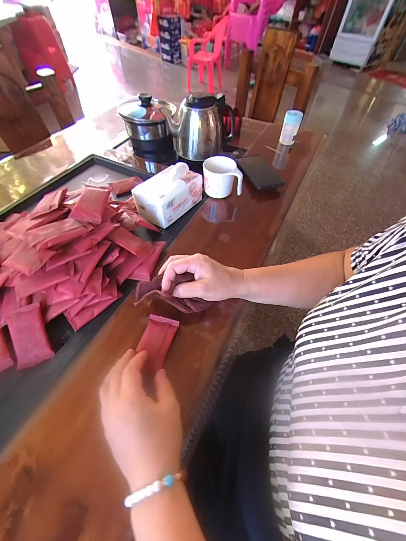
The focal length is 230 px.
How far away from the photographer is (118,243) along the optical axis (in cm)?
40.9

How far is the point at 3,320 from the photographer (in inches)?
14.12

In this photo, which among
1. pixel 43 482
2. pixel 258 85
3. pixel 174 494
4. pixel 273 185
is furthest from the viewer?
pixel 258 85

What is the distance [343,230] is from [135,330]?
5.394 feet

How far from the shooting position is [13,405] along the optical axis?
12.04 inches

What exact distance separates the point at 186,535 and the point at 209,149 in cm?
70.5

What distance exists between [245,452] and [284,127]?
0.855 m

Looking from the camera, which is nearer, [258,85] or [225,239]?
[225,239]

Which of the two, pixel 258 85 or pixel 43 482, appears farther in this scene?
pixel 258 85

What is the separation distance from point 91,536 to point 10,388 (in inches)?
8.21

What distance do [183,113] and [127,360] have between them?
63.4 centimetres

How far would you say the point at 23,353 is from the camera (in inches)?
13.56

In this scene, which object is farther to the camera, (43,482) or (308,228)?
(308,228)

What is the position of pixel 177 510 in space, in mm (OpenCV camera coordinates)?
(-23, 217, 205)

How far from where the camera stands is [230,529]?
0.315 metres

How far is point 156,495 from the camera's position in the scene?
0.686 feet

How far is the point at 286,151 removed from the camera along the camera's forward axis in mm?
751

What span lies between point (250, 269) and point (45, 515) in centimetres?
38.2

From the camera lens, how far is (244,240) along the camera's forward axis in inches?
18.74

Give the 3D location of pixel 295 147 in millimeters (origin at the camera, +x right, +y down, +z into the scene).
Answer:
(304, -406, 747)

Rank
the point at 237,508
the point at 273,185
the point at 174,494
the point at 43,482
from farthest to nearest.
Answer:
the point at 273,185, the point at 237,508, the point at 43,482, the point at 174,494

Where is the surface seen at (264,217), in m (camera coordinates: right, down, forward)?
(0.143, -0.124, 0.524)

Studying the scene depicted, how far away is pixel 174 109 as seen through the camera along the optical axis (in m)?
0.675
